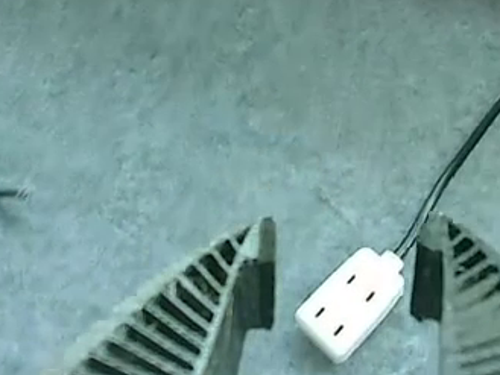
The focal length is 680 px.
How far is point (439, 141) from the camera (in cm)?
37.3
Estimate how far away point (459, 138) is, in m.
0.373
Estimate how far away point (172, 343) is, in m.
0.094
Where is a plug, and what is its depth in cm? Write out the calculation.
Location: (348, 305)
Edges: (313, 342), (397, 258)
Apparent span = sqrt((397 - 313)^2 + (342 - 258)^2) = 119 px
Real span: about 5.8 cm
Distance = focal length * real span / apparent span = 680 * 5.8 / 119 = 33.1 cm
